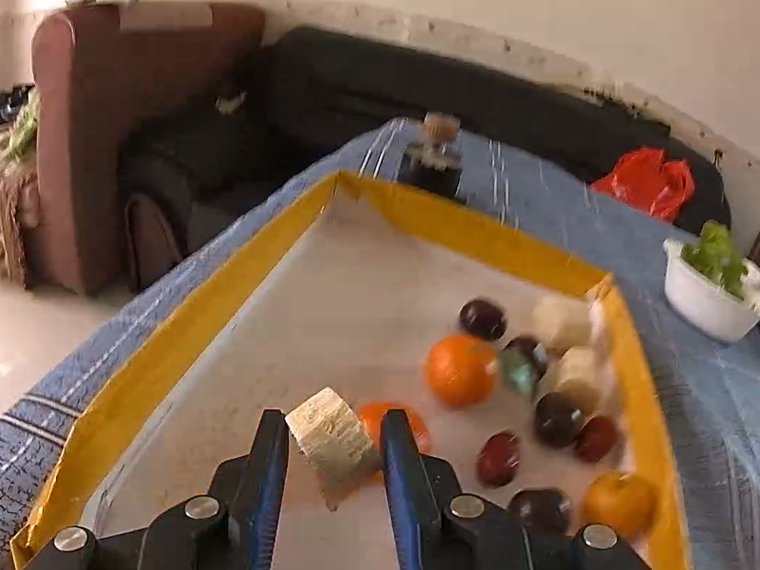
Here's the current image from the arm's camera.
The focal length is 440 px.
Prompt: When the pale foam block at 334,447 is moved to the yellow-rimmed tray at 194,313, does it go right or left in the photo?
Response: left

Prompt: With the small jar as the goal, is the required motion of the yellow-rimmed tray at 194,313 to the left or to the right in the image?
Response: right

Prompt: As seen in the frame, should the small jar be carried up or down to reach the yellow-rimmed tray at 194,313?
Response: down

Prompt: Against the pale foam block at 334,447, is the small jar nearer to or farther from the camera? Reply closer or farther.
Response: farther

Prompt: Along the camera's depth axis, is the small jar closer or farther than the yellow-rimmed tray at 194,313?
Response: farther

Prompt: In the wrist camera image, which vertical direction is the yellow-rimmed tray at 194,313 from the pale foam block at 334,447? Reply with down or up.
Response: up

